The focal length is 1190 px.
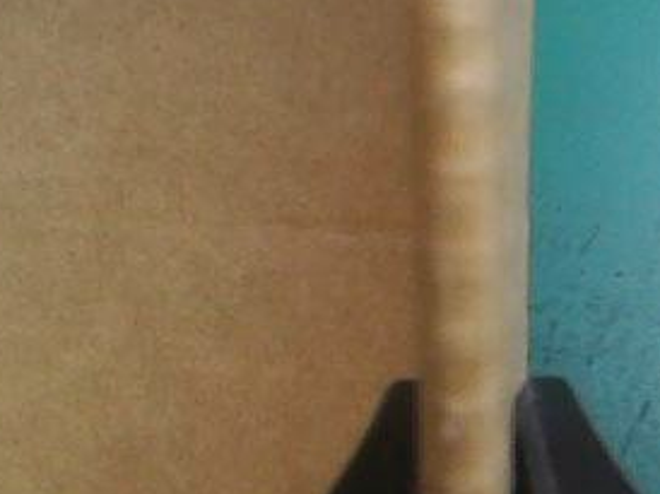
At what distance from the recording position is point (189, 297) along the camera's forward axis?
182 mm

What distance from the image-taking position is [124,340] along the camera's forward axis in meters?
0.186

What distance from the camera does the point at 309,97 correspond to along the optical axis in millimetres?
172

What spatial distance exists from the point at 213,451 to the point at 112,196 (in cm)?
4.2

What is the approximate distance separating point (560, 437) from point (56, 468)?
0.358 ft

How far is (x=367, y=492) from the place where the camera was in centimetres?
9.6

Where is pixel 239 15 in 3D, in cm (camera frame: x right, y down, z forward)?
(-1.3, -3.3, 17.1)

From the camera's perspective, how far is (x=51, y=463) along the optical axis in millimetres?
193

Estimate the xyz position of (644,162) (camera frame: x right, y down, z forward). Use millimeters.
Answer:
(124, -33, 459)

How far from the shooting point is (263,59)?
17.2cm

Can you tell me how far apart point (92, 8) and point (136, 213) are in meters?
0.030

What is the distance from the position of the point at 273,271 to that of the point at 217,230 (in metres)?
0.010

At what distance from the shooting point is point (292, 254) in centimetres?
17.8

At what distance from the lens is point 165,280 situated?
182 mm

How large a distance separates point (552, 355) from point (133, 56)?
29.9cm

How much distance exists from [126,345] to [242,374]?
18mm

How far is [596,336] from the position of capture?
17.39 inches

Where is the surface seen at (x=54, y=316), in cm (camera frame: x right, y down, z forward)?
(-4.1, 1.0, 18.7)
